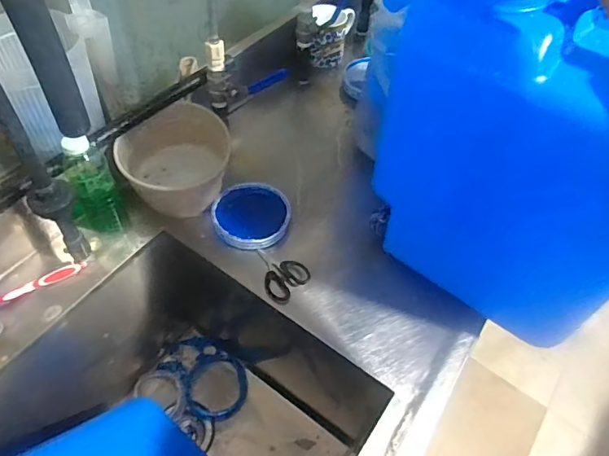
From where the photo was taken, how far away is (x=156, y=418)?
719mm

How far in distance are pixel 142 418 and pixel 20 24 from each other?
61.9 centimetres

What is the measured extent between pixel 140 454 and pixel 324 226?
52.6 centimetres

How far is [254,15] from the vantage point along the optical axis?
0.962 meters

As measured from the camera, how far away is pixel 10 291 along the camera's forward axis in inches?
24.61

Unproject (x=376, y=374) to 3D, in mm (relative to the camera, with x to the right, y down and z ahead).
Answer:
(97, 197, 609)

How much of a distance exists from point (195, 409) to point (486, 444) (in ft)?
3.205

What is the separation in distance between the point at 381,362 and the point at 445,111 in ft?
1.124

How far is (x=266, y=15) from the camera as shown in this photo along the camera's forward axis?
979mm

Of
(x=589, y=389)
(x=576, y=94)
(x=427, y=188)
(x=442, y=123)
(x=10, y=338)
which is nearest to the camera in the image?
(x=576, y=94)

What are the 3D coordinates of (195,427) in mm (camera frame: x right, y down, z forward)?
(-213, 391, 886)

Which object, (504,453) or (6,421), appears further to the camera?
(504,453)

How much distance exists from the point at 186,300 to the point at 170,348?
0.343 feet

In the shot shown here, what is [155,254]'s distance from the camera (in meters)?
0.941

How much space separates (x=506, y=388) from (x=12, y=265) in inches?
57.34

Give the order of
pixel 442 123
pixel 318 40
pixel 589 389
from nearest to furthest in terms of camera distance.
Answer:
pixel 442 123 → pixel 318 40 → pixel 589 389

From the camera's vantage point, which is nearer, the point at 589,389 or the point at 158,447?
the point at 158,447

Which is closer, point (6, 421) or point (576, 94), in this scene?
point (576, 94)

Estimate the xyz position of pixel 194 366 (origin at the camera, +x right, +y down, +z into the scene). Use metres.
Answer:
(-0.229, 0.290, 0.946)

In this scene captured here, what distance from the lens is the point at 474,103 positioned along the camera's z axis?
443 mm

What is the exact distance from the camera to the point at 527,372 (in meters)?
1.500

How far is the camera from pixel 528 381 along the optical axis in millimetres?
1489

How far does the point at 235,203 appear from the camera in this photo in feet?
2.445
